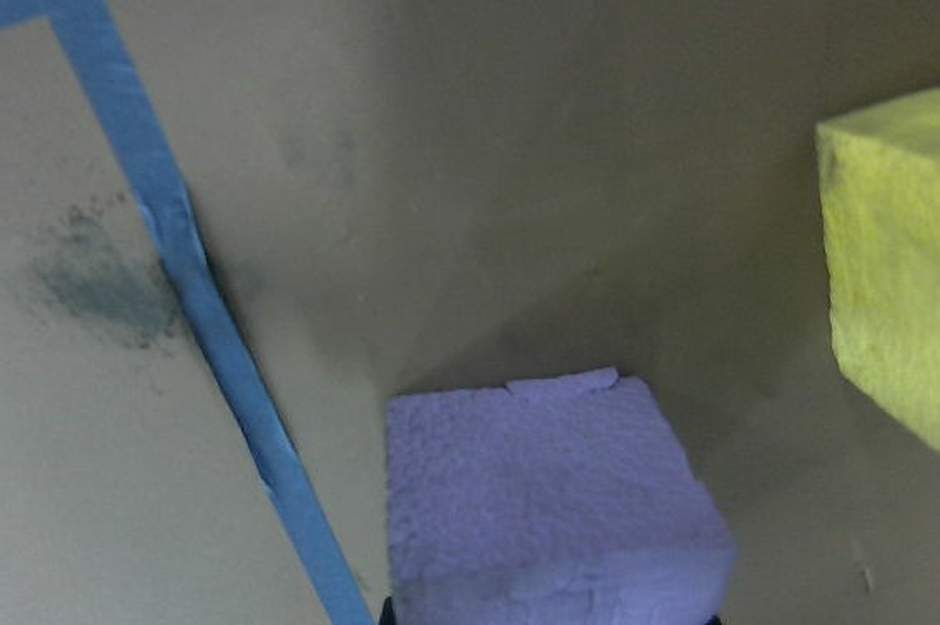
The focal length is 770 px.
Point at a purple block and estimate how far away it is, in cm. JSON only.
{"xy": [551, 542], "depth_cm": 12.5}
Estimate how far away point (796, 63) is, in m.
0.148
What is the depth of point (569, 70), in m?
0.143
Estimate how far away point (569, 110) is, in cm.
14.7
